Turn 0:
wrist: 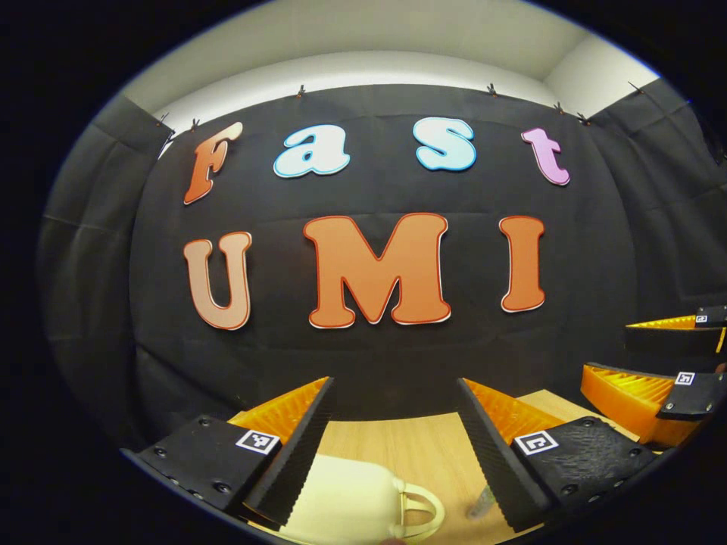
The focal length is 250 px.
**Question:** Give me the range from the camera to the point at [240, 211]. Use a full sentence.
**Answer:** From the lens, the point at [240, 211] is about 0.561 meters away.

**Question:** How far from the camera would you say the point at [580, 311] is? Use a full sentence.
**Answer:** From the viewpoint of this photo, the point at [580, 311] is 0.508 meters away.

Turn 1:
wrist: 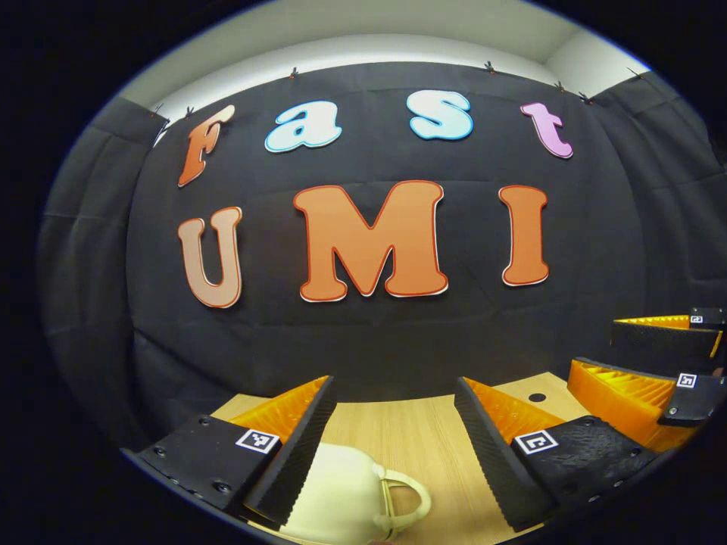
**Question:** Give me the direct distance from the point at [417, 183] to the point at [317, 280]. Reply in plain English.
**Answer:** Straight-line distance, the point at [417, 183] to the point at [317, 280]: 0.378 meters.

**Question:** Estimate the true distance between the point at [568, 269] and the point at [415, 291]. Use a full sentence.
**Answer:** The straight-line distance between the point at [568, 269] and the point at [415, 291] is 0.491 meters.

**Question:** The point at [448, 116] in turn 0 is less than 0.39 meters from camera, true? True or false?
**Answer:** false

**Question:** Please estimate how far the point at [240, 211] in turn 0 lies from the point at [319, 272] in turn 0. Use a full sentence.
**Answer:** The distance from the point at [240, 211] in turn 0 to the point at [319, 272] in turn 0 is 0.293 meters.

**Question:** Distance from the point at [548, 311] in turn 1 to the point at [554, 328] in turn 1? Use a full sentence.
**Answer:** Between the point at [554, 328] in turn 1 and the point at [548, 311] in turn 1, the distance is 0.077 meters.

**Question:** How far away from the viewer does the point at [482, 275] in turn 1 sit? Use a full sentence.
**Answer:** The point at [482, 275] in turn 1 appears at a camera distance of 0.568 meters.

